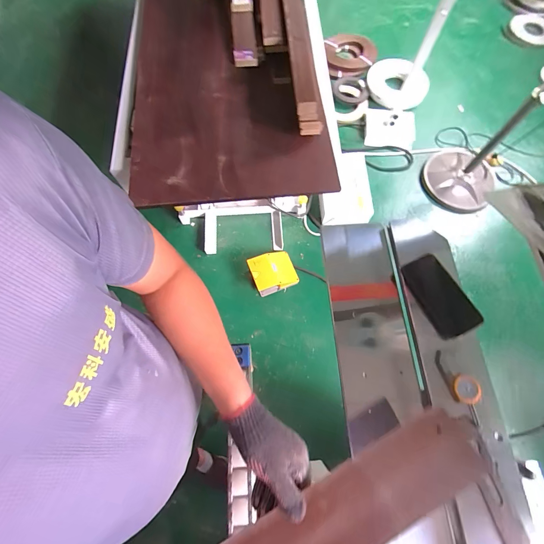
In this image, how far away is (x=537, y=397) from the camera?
138.2cm

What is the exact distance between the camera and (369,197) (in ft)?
5.15

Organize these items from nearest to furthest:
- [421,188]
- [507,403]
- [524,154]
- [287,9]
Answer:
[287,9] → [507,403] → [421,188] → [524,154]

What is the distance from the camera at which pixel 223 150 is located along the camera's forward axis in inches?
34.27

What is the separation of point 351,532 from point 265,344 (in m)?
1.10

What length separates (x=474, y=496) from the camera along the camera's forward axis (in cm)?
54.0

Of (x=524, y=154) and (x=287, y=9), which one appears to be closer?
(x=287, y=9)

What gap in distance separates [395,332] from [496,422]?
2.27 metres

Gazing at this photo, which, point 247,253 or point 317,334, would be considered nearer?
point 317,334

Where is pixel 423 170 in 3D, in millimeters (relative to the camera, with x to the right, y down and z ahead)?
(915, -611, 1787)

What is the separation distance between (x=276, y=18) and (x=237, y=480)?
46.01 inches

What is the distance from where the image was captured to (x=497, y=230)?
164.7 centimetres

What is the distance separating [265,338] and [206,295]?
1.04 meters

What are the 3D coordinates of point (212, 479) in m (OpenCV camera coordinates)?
(-0.262, 0.919, 1.314)

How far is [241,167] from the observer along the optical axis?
0.84 metres

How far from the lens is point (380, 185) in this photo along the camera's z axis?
1.83 metres

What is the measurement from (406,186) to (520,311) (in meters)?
0.89

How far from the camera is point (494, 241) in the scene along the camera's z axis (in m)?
1.67

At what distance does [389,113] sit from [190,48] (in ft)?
4.14

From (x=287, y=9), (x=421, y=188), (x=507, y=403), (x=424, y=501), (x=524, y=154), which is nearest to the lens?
(x=424, y=501)

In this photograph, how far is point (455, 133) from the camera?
1.96 metres

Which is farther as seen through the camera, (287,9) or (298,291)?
(298,291)

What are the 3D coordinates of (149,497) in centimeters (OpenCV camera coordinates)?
(-14.5, 26.7, 35.0)
